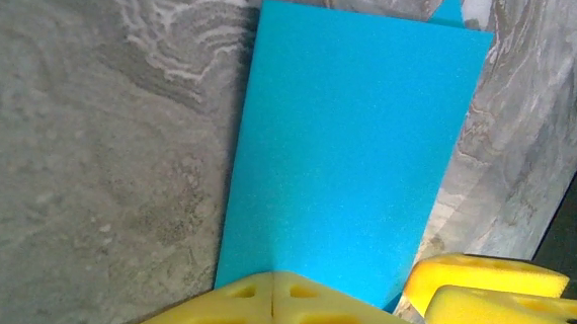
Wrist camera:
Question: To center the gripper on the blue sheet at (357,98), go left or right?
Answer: The blue sheet at (357,98) lies to the gripper's right.

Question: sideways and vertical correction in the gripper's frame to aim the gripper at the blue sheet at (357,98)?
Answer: The alignment correction needed for the blue sheet at (357,98) in the gripper frame is 1.9 centimeters right and 4.3 centimeters up.

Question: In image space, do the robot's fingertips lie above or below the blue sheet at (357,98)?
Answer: In the photo, the robot's fingertips are below the blue sheet at (357,98).

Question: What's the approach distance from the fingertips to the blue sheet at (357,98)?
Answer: In the pointing direction, the distance still to close between the jaws and the blue sheet at (357,98) is 1.5 centimeters.

